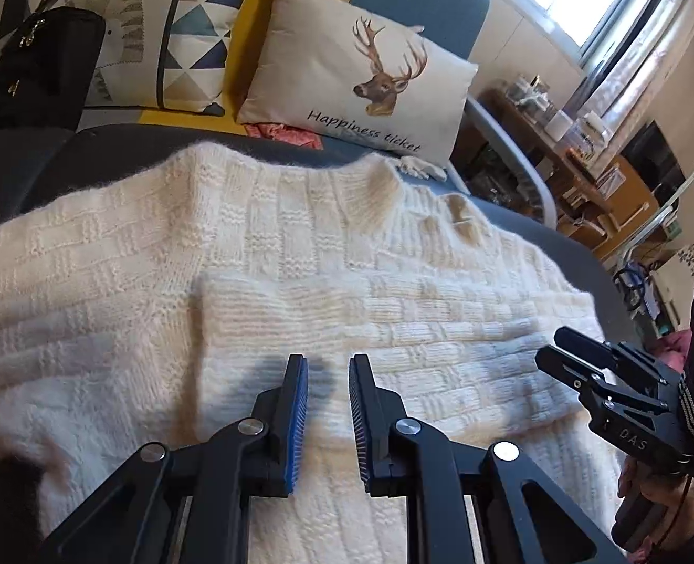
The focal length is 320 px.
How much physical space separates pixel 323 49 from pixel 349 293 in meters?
0.541

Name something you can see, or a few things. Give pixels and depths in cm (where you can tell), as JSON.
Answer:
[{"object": "triangle-patterned pillow", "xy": [183, 37], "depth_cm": 38.0}, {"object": "deer pillow", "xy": [357, 84], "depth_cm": 54.0}, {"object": "cluttered wooden desk", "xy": [561, 154], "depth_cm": 87.7}, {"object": "black handbag", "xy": [42, 69]}, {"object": "cream knit sweater", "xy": [278, 258], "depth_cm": 16.8}]

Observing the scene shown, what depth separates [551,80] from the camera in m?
1.004

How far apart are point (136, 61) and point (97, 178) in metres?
0.437

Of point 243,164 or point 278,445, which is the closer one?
point 278,445

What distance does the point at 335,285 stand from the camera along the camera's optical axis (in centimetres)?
16.4

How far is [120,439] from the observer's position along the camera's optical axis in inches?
3.46

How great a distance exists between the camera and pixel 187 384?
113 millimetres

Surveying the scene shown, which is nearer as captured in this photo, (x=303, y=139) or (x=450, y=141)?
(x=303, y=139)

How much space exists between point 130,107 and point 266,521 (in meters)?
0.681

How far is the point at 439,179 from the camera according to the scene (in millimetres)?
723

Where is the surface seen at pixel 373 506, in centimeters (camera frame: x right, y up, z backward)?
(1.4, -10.0, -11.8)

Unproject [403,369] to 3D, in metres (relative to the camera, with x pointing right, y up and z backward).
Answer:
(0.029, -0.043, -0.156)

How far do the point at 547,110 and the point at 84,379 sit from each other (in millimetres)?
1412

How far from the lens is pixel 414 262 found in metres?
0.214

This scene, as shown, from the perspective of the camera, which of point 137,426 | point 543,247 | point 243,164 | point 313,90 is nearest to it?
point 137,426

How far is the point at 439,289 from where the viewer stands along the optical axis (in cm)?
20.0

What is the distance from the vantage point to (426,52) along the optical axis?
1.831ft
